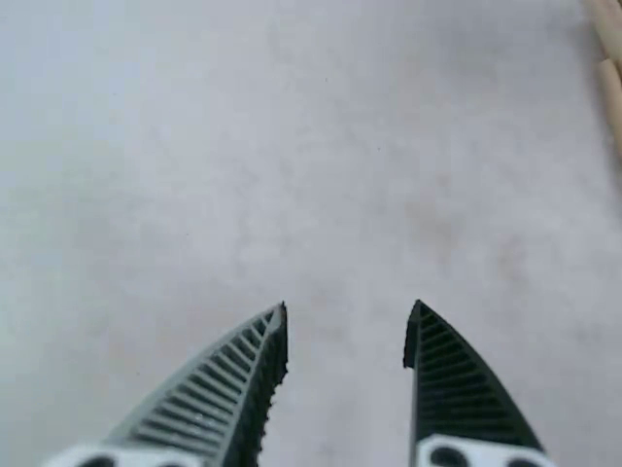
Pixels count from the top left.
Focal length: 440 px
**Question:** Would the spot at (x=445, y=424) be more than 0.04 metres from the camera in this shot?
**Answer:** Yep

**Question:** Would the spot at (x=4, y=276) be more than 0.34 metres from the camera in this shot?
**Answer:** Nope

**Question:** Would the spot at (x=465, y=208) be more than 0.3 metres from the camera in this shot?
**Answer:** Nope

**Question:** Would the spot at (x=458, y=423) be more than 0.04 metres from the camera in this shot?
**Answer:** Yep

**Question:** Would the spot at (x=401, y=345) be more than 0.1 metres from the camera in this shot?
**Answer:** Yep

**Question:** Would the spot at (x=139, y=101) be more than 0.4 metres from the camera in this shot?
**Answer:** Nope

